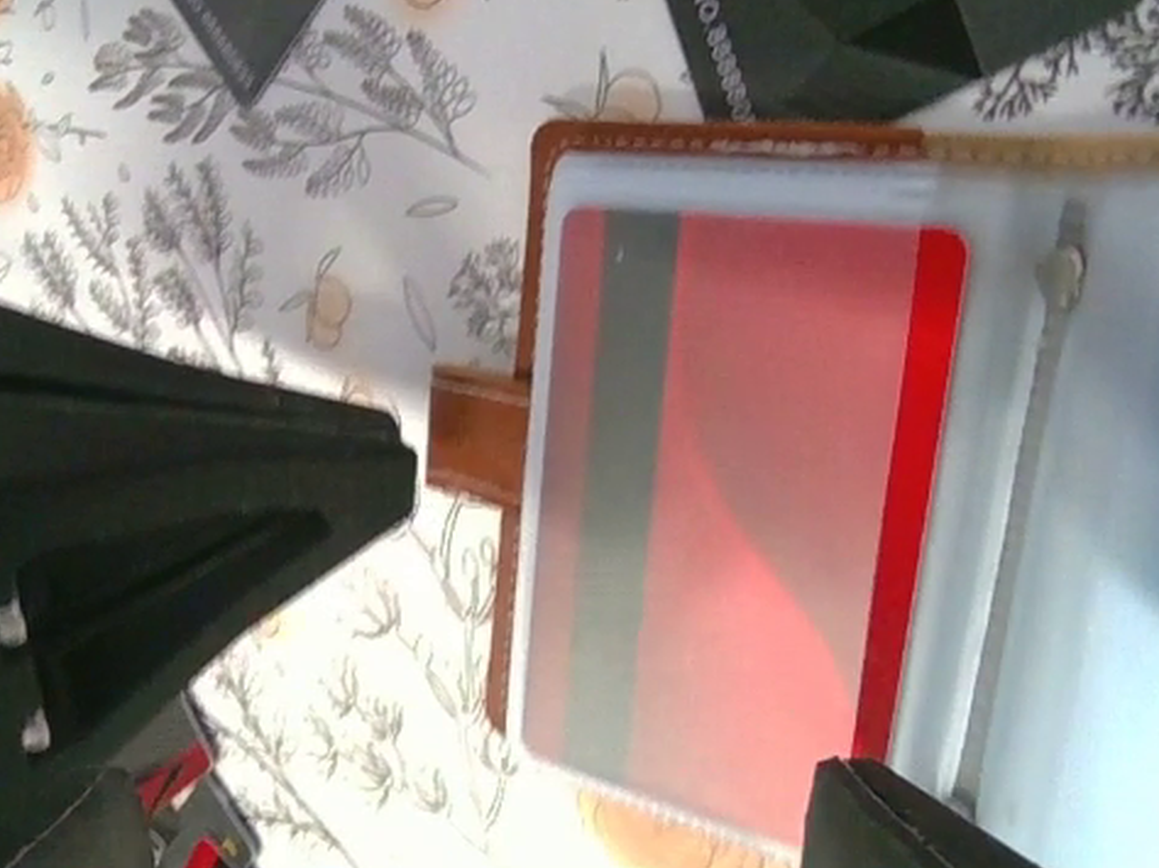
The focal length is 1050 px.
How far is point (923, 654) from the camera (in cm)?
13.1
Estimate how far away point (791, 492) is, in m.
0.14
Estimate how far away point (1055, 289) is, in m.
0.12
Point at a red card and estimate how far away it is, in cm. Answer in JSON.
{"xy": [754, 336], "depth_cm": 13.4}
